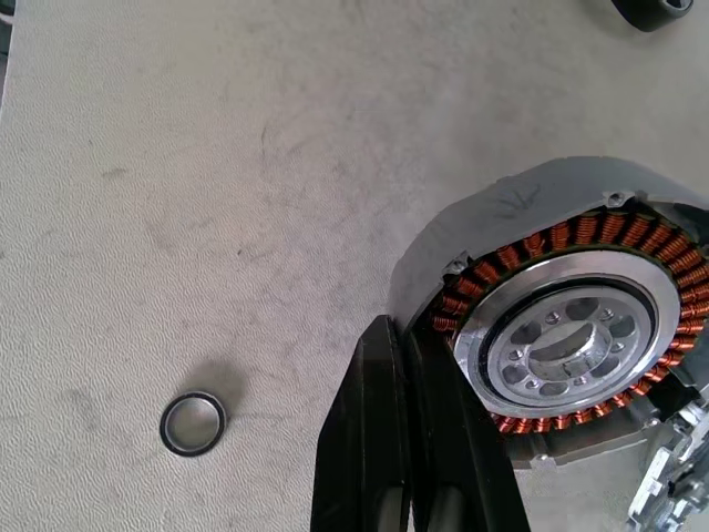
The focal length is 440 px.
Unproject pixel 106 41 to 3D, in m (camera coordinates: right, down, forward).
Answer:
(-0.088, -0.080, 0.158)

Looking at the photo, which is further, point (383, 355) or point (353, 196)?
point (353, 196)

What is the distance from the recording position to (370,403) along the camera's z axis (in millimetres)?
69

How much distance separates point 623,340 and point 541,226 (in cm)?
4.5

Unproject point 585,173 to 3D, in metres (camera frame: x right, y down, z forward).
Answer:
(0.046, -0.017, 0.084)

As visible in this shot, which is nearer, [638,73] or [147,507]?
[147,507]

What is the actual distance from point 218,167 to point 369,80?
0.070 m

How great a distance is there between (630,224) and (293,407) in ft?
0.371

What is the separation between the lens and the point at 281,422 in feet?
0.479

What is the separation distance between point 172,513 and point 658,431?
146mm

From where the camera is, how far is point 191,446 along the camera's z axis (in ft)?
0.451

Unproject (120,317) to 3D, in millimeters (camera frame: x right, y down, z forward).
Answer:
(-75, 18, 141)

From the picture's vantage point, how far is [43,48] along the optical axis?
0.500ft

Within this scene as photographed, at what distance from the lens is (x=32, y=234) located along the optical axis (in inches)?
5.49

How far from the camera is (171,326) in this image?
0.472 ft

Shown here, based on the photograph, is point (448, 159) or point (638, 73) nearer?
point (448, 159)

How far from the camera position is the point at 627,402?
0.370 feet

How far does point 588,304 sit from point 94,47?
18.0 cm

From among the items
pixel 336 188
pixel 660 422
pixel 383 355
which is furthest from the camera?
pixel 336 188

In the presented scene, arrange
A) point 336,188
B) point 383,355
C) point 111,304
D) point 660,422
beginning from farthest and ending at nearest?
1. point 336,188
2. point 111,304
3. point 660,422
4. point 383,355

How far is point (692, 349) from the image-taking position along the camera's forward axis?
0.361 feet

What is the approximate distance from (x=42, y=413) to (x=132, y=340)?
1.26 inches

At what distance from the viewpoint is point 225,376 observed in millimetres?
145
